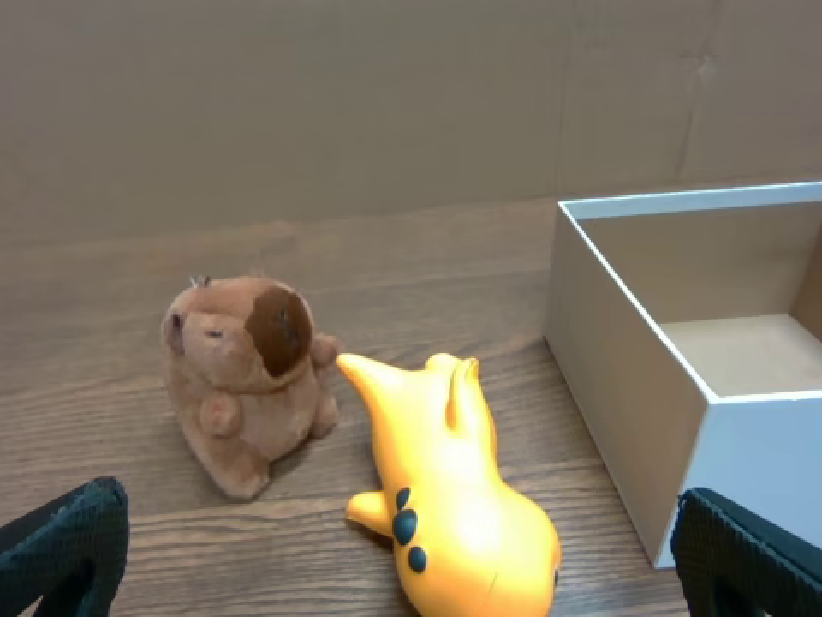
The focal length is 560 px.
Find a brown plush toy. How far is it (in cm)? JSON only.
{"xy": [250, 357], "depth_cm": 25.9}
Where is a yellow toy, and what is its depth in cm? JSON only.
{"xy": [475, 533], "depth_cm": 20.0}
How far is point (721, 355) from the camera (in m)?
0.373
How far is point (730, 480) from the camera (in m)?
0.216
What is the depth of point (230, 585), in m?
0.257
